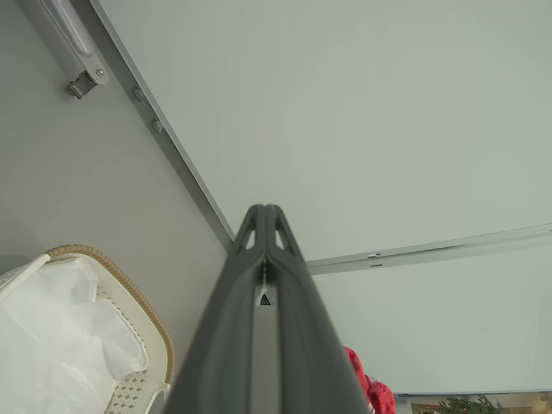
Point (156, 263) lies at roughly 67.2 centimetres from the camera.
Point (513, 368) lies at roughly 119.9 centimetres from the camera.
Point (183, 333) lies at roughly 70.6 centimetres from the camera.
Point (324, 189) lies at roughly 76.9 centimetres from the camera.
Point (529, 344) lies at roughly 108.5 centimetres from the camera.
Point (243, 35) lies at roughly 55.8 centimetres from the camera.
